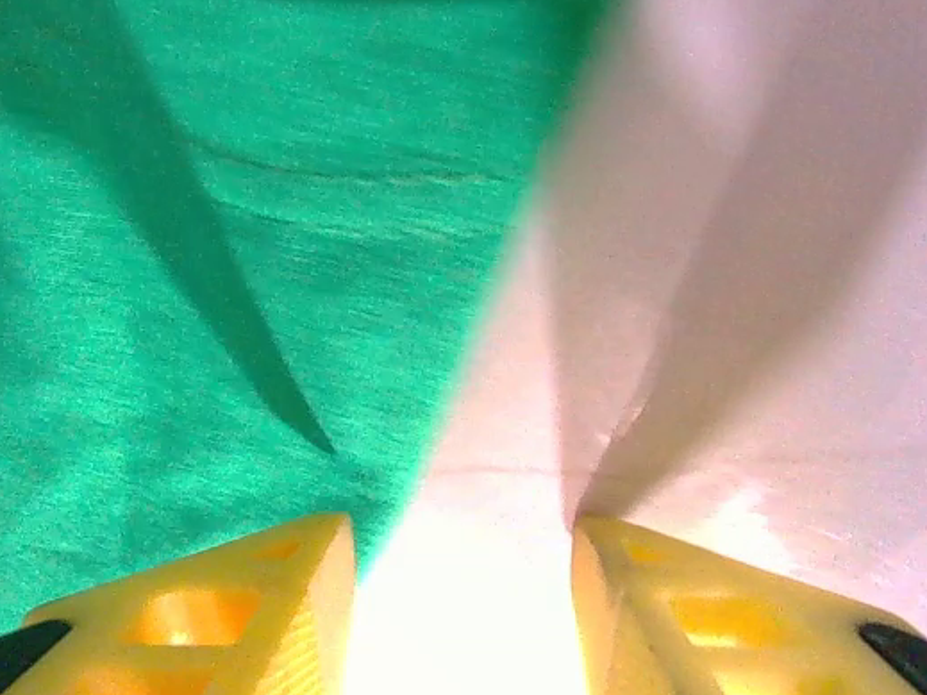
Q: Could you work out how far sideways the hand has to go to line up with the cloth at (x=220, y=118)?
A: Probably 25 millimeters left.
